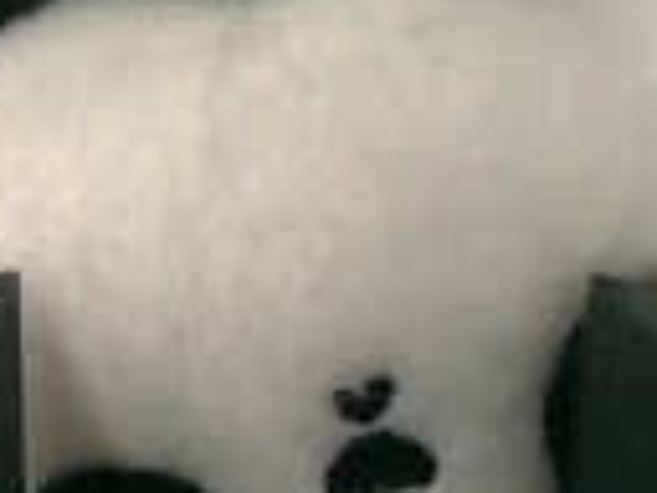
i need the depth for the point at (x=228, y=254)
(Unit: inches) 4 inches.
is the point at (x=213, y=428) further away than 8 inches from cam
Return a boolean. False
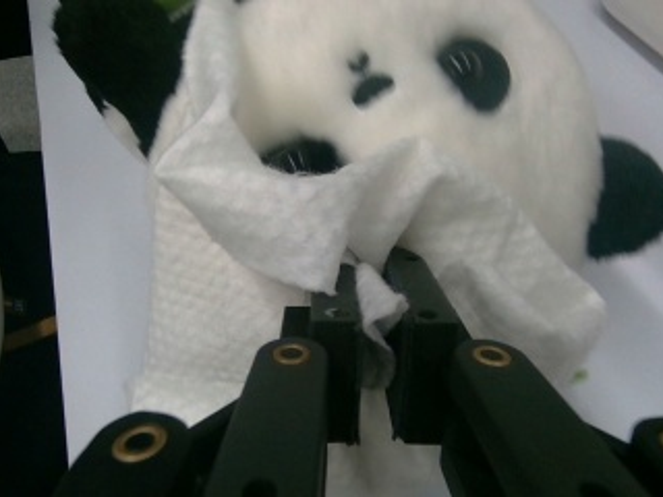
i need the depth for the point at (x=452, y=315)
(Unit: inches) 3 inches.
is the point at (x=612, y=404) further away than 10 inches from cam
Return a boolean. False
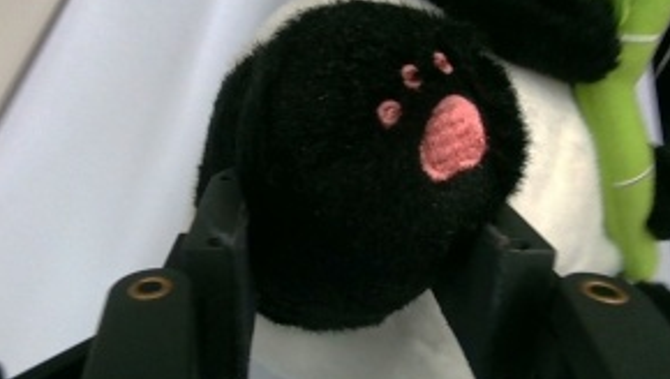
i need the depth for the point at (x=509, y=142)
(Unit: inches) 4 inches.
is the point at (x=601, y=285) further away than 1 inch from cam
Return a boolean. True
